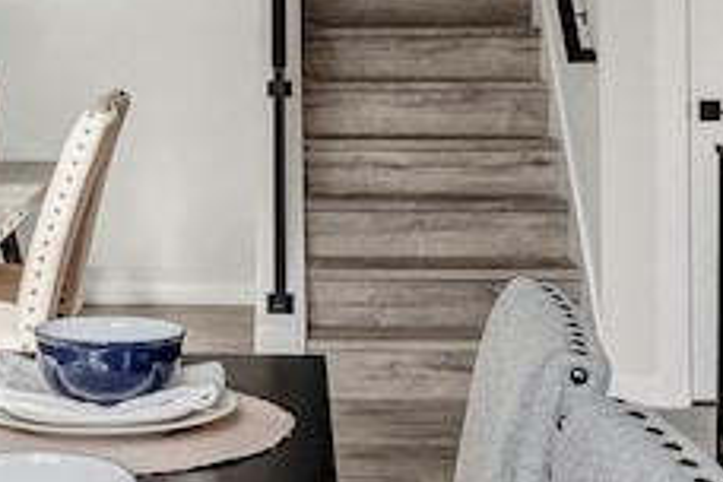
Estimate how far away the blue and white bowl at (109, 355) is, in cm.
164.5
